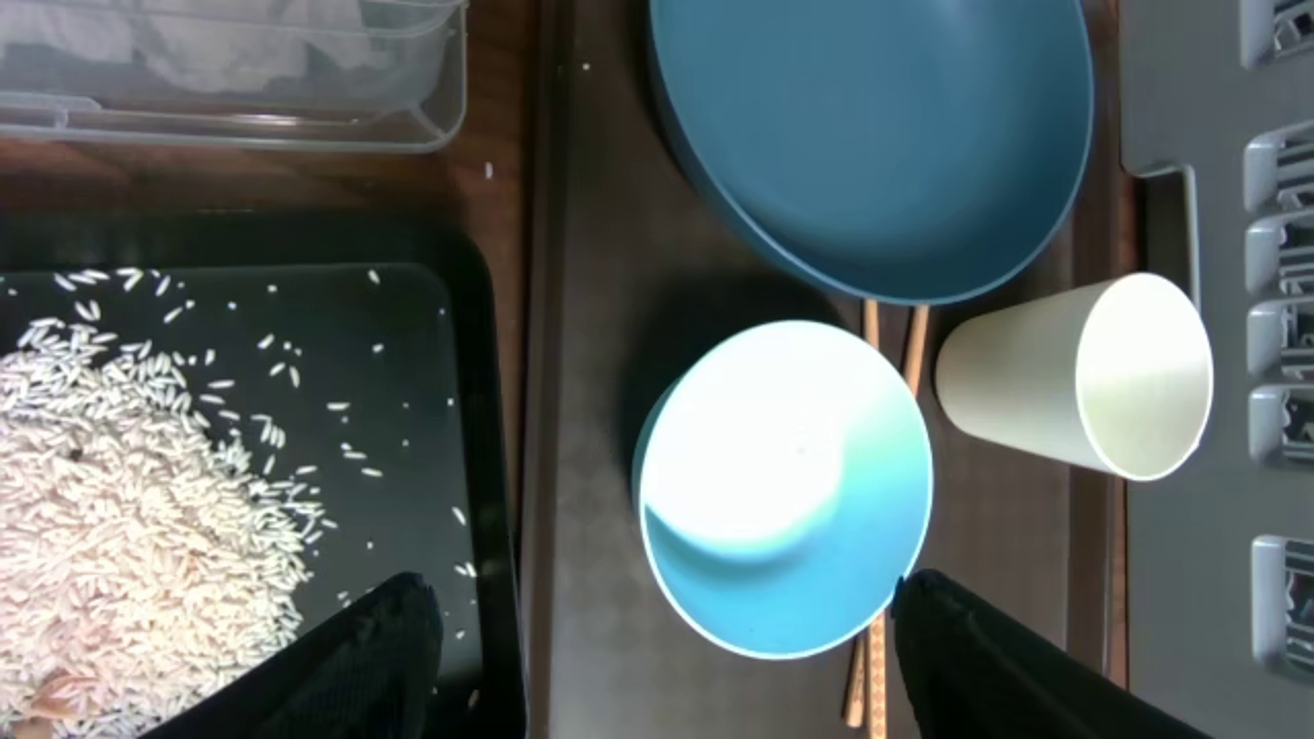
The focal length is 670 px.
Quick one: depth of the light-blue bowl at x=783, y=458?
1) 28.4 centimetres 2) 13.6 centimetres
1)

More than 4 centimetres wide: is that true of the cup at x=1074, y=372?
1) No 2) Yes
2)

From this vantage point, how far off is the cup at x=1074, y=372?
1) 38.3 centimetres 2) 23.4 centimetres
2)

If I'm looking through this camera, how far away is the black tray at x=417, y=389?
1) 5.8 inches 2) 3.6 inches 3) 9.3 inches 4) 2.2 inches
3)

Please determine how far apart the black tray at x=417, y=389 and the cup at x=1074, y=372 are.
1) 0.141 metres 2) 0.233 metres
2)

